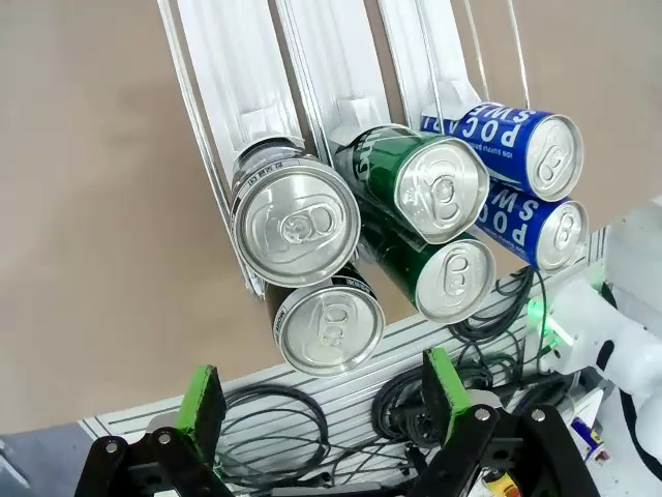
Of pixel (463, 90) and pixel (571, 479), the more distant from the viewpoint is pixel (463, 90).
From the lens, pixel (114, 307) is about 11.6 in away.
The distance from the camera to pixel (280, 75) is 10.0 in.
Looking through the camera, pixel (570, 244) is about 8.3 in away.
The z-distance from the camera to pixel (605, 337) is 19.9 in.
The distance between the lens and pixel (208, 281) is 12.1 in.
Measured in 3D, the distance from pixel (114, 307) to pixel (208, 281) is 3.6 in.
